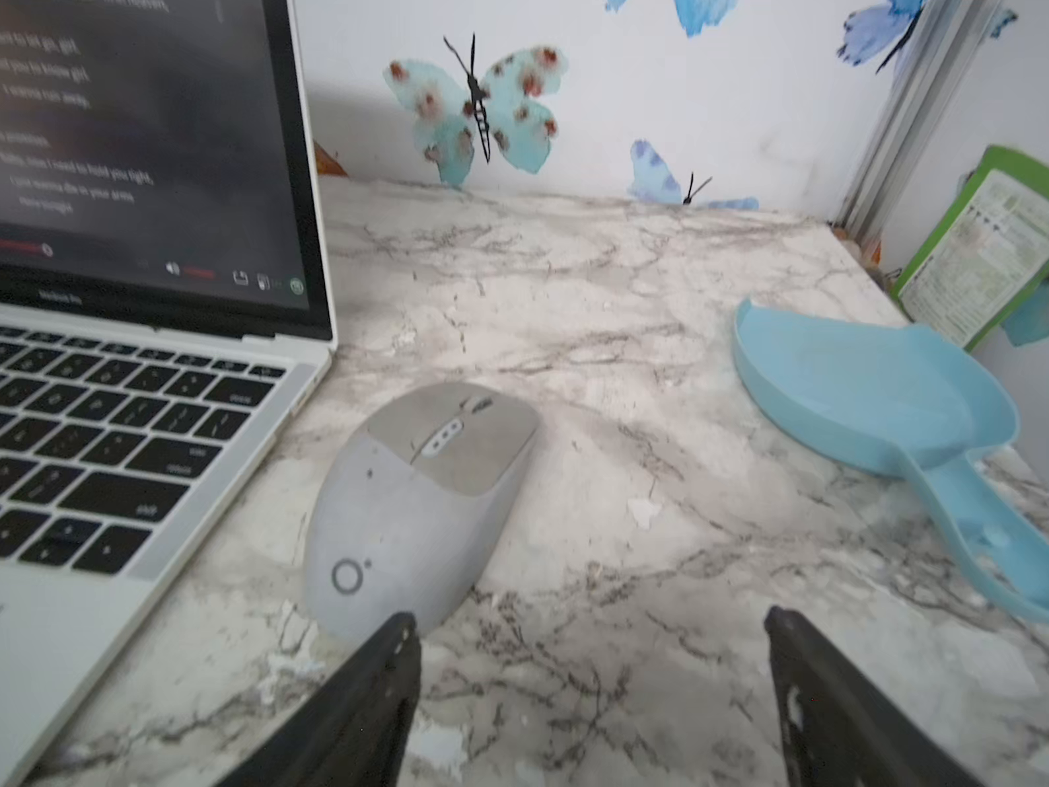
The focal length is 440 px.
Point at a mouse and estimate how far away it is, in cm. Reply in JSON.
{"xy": [429, 468], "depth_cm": 16.1}
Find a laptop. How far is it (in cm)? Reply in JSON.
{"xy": [142, 339], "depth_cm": 22.7}
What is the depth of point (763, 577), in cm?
18.1
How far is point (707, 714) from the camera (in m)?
0.147
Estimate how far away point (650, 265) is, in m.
0.346
